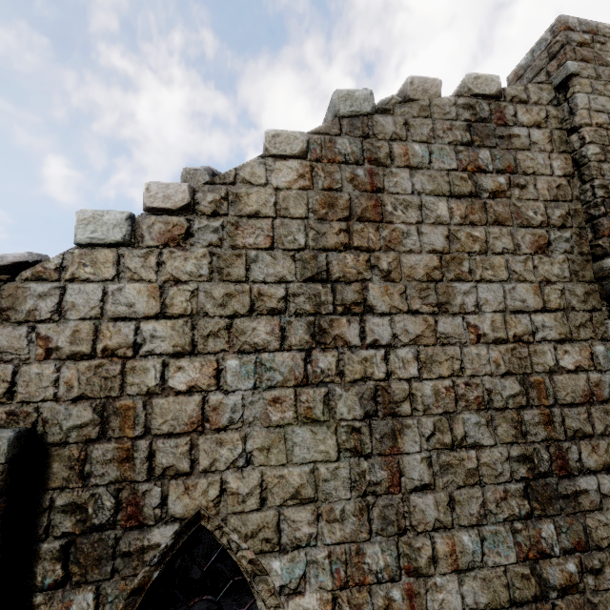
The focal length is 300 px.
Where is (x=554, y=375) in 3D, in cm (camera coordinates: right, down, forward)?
(379, 107, 464)

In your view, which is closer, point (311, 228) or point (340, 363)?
point (340, 363)

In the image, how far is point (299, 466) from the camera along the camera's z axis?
12.6 feet

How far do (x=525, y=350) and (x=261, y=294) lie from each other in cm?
408

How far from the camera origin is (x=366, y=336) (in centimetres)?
432

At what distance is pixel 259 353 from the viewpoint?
13.2ft

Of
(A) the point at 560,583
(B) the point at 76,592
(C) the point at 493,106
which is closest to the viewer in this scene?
(B) the point at 76,592

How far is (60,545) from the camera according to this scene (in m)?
3.27

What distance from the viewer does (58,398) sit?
11.6 ft

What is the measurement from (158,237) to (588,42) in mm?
8350

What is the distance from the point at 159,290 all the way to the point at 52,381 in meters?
1.56

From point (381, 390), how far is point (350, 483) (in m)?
1.24

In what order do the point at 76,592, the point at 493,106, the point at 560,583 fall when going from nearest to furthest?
the point at 76,592
the point at 560,583
the point at 493,106

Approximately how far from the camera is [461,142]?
516cm

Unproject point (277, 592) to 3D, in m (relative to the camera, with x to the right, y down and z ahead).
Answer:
(-0.32, 3.33, 3.54)

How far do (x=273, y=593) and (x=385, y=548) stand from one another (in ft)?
4.70

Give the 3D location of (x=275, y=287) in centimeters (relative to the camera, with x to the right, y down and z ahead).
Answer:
(-40, -24, 422)

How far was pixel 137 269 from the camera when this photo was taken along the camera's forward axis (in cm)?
394

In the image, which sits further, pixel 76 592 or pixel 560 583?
pixel 560 583

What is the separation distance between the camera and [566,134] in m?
5.53

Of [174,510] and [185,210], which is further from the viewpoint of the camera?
[185,210]

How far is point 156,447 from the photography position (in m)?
3.61

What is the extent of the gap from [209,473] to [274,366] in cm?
147
